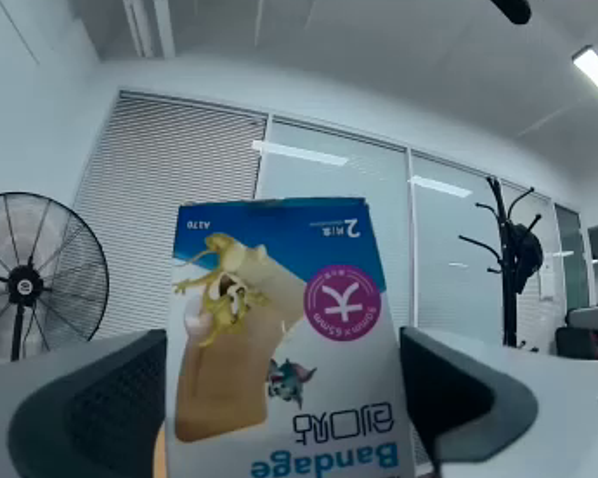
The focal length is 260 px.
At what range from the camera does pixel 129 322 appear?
1.217 meters

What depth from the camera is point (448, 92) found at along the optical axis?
2.064m

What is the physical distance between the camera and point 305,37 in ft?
5.711

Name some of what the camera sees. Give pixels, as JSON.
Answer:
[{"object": "bandage box", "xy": [279, 371]}]

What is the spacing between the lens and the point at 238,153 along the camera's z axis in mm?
1546

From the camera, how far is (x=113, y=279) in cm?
122.9

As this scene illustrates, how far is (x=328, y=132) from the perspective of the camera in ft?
5.721

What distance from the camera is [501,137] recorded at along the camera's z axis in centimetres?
233.8

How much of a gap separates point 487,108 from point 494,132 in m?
0.316

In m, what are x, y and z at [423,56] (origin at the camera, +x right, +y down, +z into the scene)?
(1.069, -1.486, 1.759)

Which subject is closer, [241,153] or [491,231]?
[241,153]

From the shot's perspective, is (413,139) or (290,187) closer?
(290,187)

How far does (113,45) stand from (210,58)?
0.812 meters

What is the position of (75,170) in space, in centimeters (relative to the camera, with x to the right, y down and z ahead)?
(-133.8, -37.9, 121.8)

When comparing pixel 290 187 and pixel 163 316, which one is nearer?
pixel 163 316

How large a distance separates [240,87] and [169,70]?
548mm

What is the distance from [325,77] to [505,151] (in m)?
2.079

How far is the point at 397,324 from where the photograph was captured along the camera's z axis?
1.627 m
